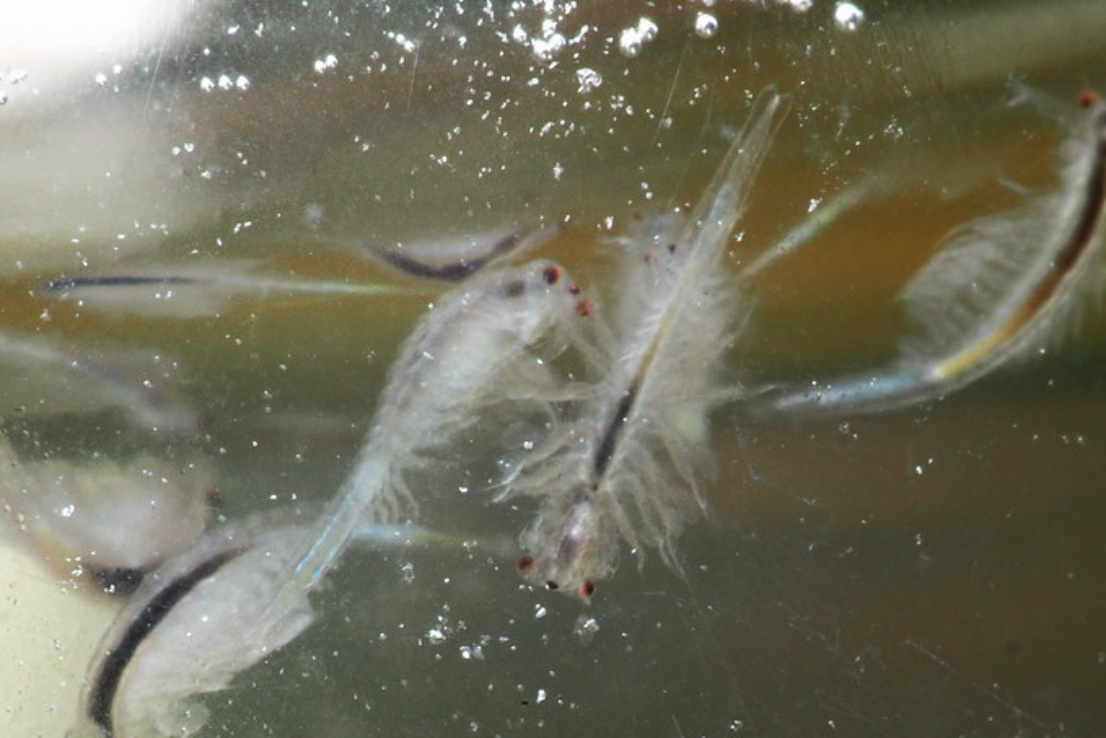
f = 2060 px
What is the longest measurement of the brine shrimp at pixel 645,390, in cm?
I'd say 1.0 centimetres.
